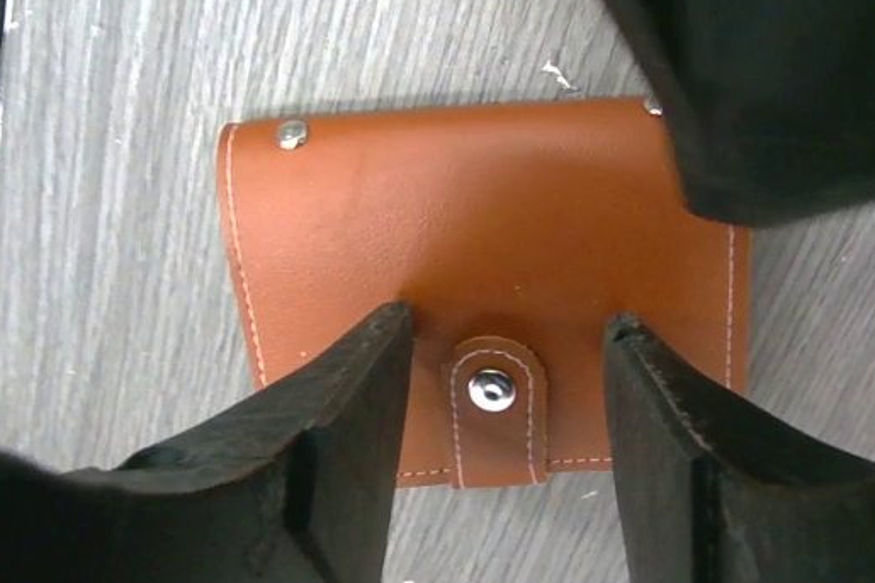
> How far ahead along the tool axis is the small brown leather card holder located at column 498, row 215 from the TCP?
Around 0.014 metres forward.
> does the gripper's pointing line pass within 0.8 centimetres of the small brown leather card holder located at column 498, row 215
no
